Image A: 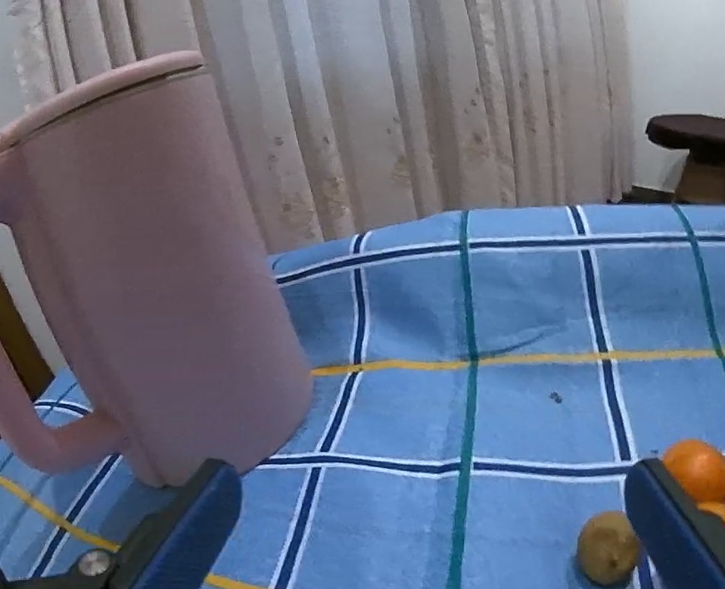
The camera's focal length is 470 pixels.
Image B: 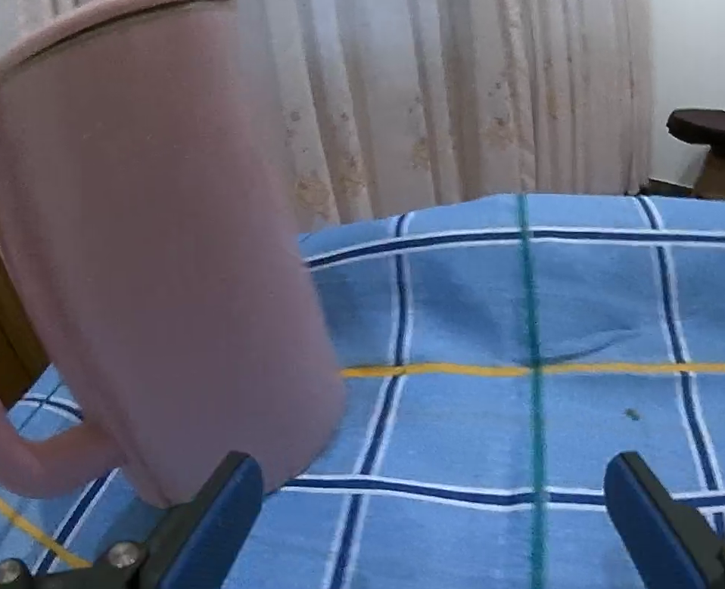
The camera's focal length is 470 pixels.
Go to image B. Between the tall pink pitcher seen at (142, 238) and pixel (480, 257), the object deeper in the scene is pixel (480, 257).
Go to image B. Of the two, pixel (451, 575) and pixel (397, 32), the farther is pixel (397, 32).
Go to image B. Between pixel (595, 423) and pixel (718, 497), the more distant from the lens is pixel (595, 423).
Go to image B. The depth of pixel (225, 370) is 17.7 centimeters.
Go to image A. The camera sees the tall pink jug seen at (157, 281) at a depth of 19.8 centimeters.
